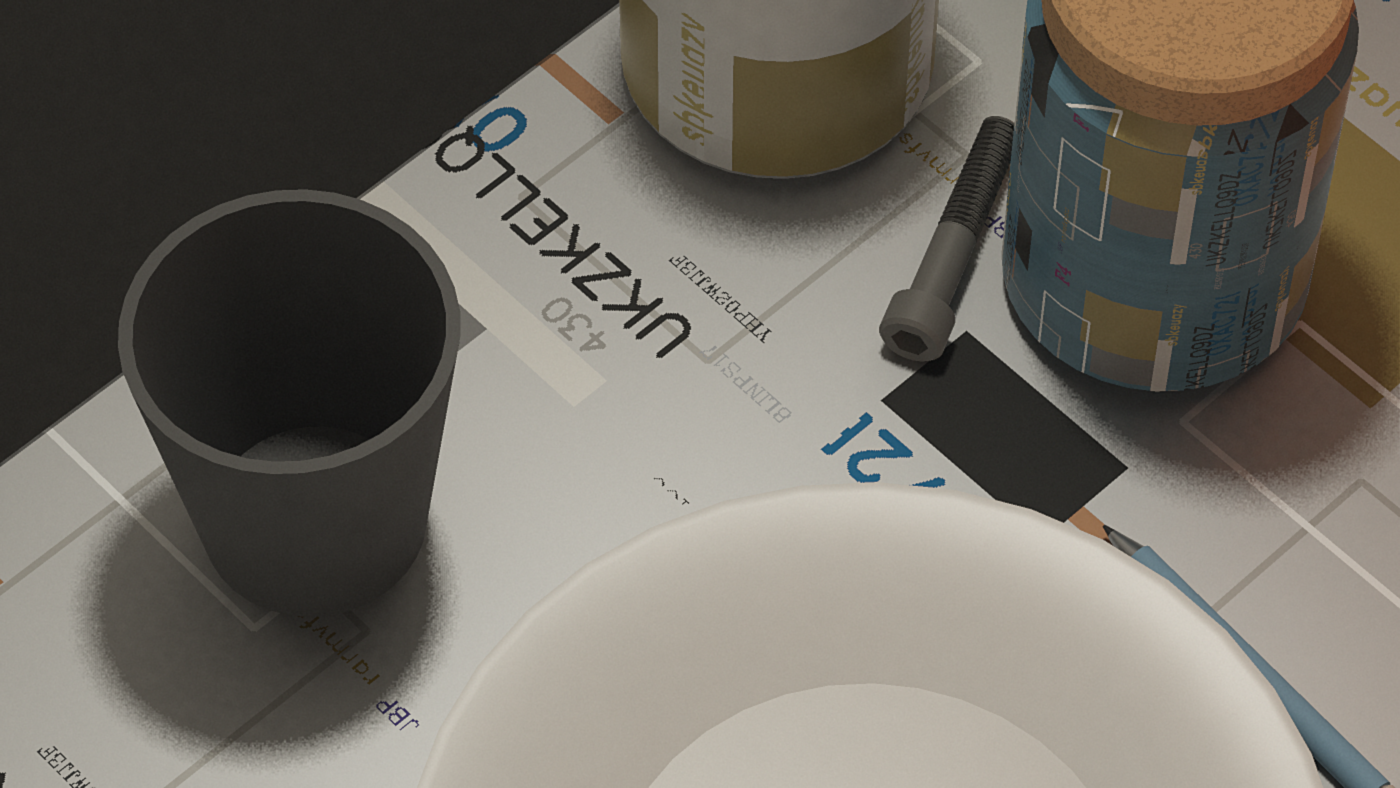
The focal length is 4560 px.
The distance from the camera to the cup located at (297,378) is 39.6 in.
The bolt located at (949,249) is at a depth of 40.8 in.
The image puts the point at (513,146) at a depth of 42.0 in.
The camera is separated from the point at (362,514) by 37.6 in.
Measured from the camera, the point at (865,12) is 39.8 in away.
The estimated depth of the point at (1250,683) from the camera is 38.1 in.
